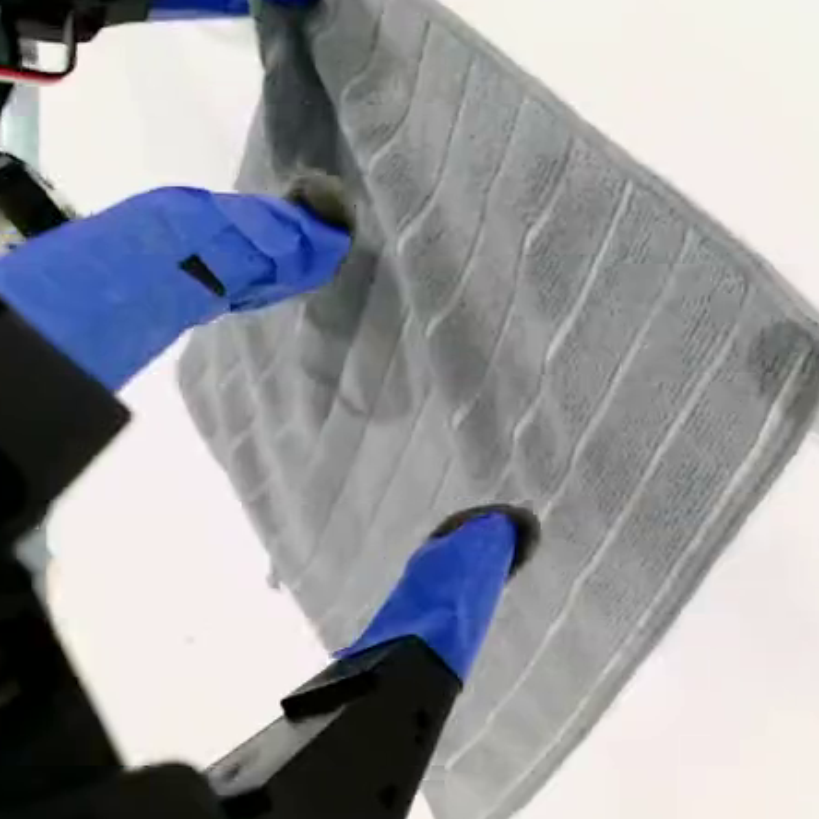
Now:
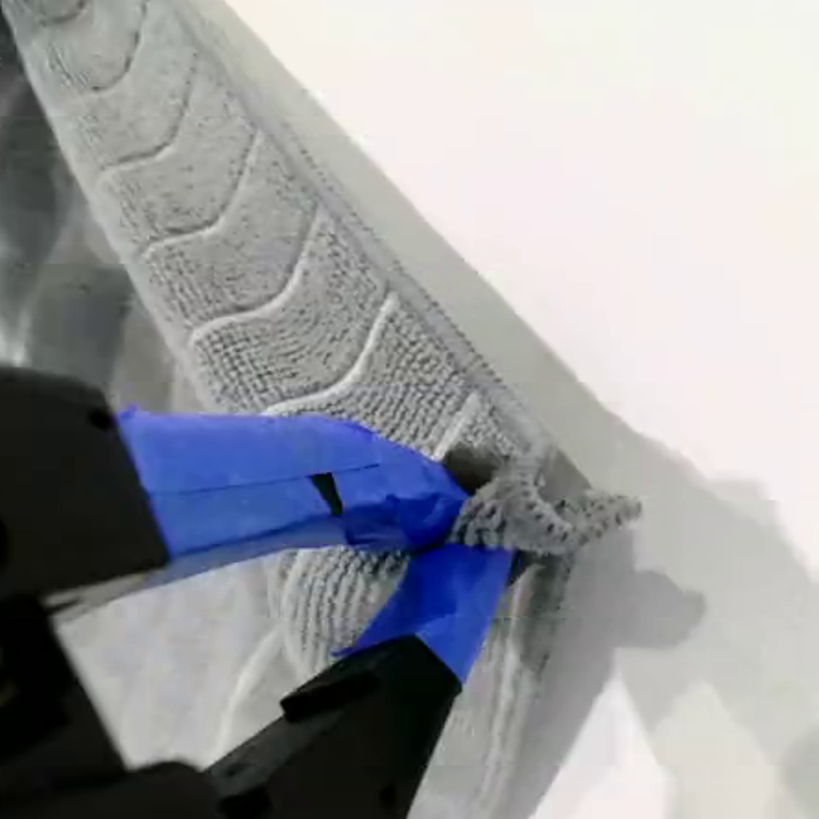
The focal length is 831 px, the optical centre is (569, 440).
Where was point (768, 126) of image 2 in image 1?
out of view
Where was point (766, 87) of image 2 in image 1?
out of view
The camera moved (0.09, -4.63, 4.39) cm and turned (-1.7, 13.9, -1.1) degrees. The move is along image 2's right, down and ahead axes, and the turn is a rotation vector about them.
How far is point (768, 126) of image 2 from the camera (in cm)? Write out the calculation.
Match in image 1: out of view, so can't triangulate
Depth by eye ≈ 13.7 cm
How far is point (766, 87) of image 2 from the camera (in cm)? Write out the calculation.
Match in image 1: out of view, so can't triangulate
Depth by eye ≈ 13.6 cm
